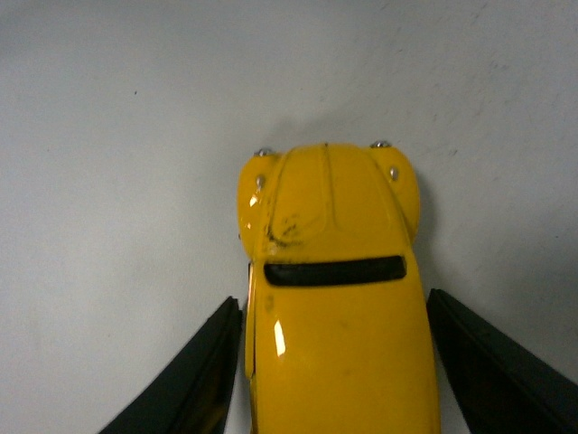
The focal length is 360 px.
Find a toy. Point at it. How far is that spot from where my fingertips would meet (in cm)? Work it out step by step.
Where the fingertips would meet: at (317, 302), depth ~ 10.0 cm
Toy: at (334, 299), depth ~ 8.1 cm
Ahead = object depth - fingertip depth = 8.1 - 10.0 = -1.9 cm
Right of the fingertips ~ 0.2 cm
Down from the fingertips ~ -0.5 cm
Total distance = sqrt(ahead**2 + right**2 + down**2) = sqrt((-1.9)**2 + 0.2**2 + (-0.5)**2) = 2.0 cm
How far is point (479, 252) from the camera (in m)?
0.108
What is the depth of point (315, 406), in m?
0.075
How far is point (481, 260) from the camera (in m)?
0.108
